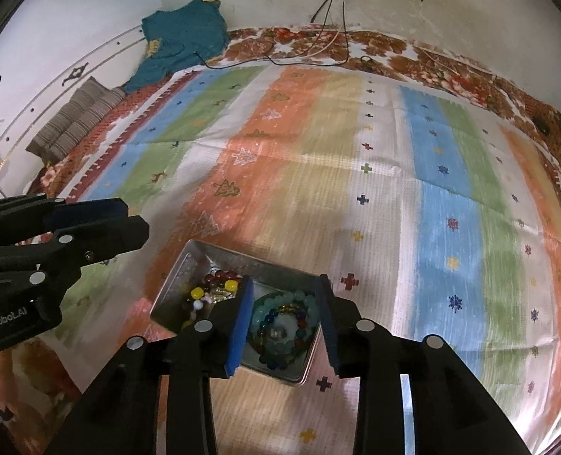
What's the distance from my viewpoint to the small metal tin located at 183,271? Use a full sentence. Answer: The small metal tin located at 183,271 lies at roughly 21.1 cm from the camera.
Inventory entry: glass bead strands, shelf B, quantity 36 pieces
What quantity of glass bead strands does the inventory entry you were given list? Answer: The entry lists 36 pieces.
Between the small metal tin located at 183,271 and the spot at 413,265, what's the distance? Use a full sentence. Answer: Measured in 3D, the distance from the small metal tin located at 183,271 to the spot at 413,265 is 25.5 cm.
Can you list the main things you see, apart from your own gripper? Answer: A striped sheet, a divided tray, beaded items, a teal cloth, a grey ribbed cushion and a floral cloth
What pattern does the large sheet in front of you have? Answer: It has broad pastel stripes with small star-like or floral shapes scattered over them.
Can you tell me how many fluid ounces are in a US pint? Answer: 16 US fluid ounces
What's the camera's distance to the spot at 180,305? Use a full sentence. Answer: The distance from the camera to the spot at 180,305 is 21.3 cm.
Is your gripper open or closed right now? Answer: My gripper is open, with a gap between its two black fingers.
